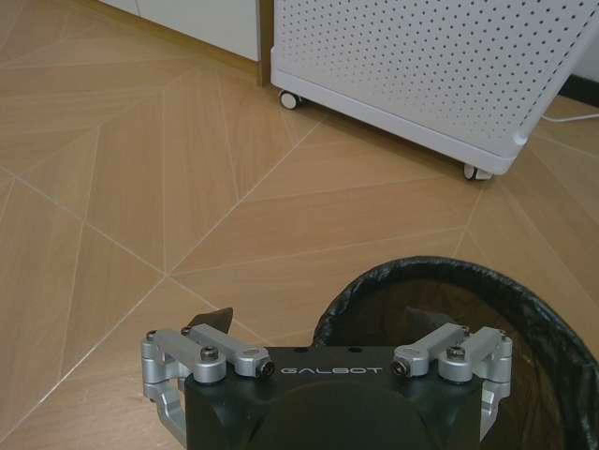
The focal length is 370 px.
Along the camera's viewing axis, point (266, 105) is 0.920m out.
Along the camera's viewing axis, point (383, 91) is 0.739m out.
Along the camera's viewing axis, point (295, 340) is 0.555m out.
Along the camera's viewing axis, point (106, 86) is 0.927m out.
Along the camera's viewing axis, point (301, 281) is 0.622m out.
